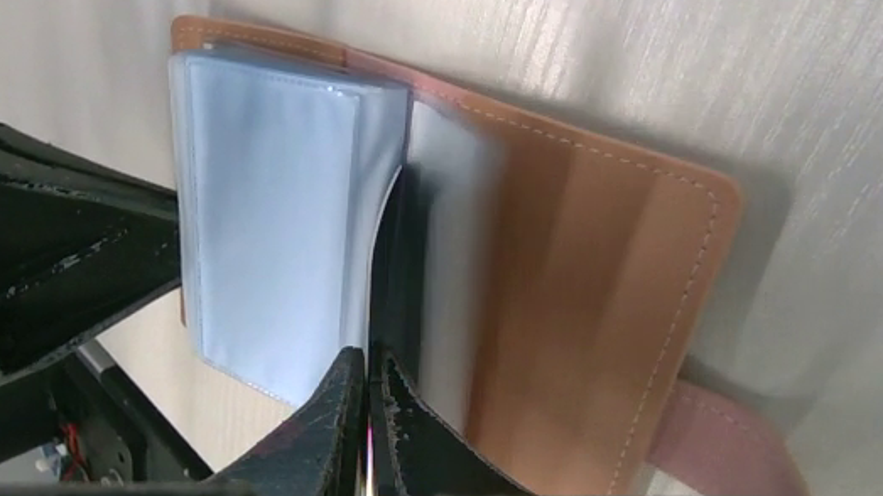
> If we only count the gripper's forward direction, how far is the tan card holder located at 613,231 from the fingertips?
Approximately 0.3in
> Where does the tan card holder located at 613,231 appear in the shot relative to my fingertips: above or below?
Above
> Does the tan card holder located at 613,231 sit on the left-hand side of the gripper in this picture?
No
